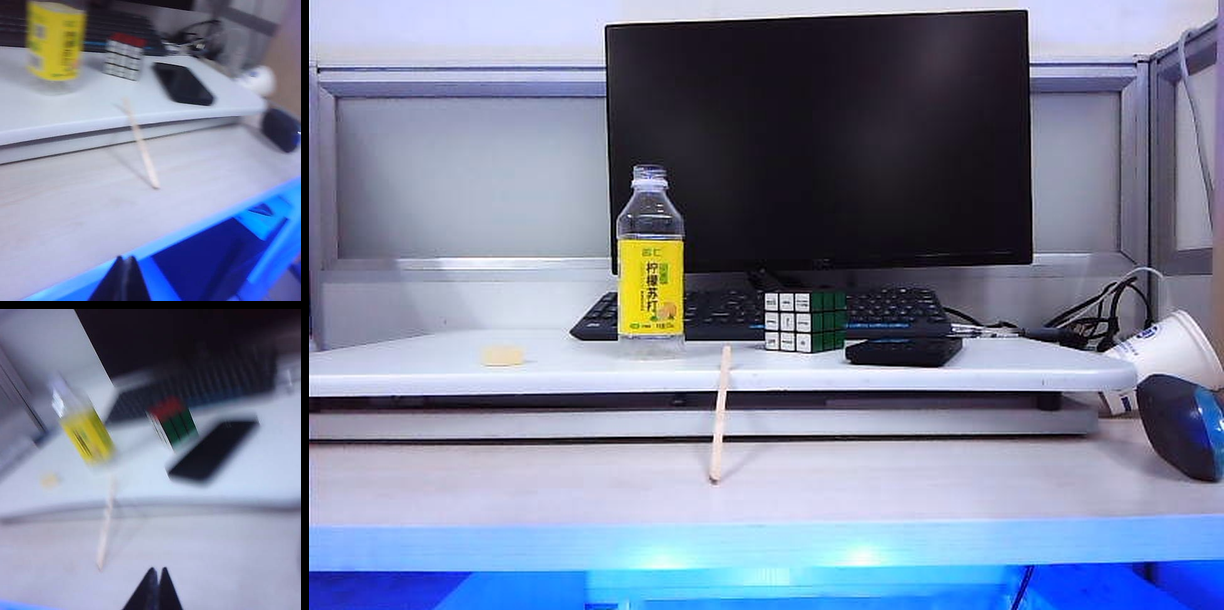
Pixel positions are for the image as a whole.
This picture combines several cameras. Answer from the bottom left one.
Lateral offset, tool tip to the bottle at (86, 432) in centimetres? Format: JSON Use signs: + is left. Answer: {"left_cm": 16.1}
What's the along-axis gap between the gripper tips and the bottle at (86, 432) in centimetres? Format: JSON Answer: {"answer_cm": 38.4}
